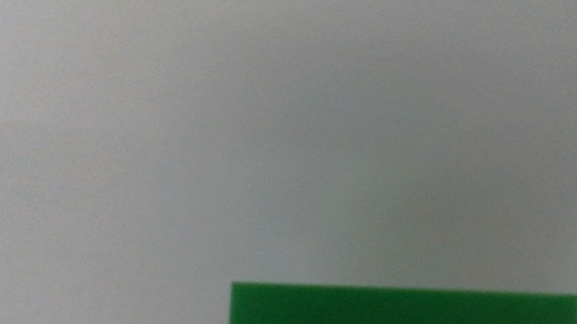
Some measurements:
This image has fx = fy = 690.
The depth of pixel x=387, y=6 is 20.8 cm.
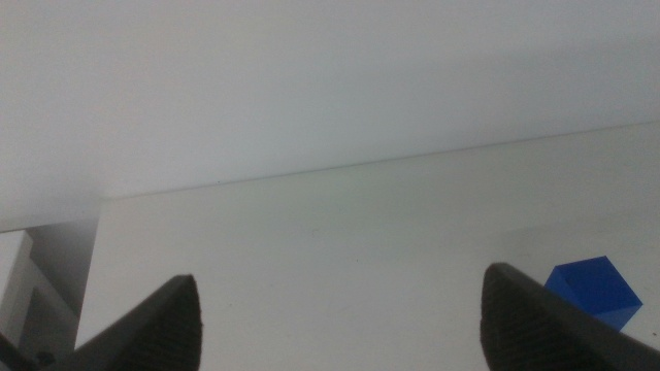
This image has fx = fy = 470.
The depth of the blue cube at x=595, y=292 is 37.0 cm.
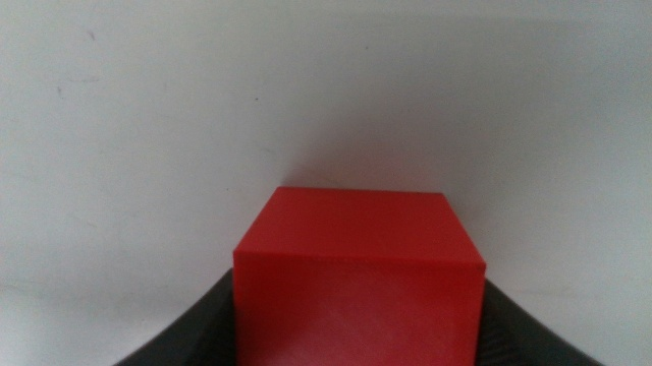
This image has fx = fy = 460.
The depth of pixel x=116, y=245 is 14.7 cm.
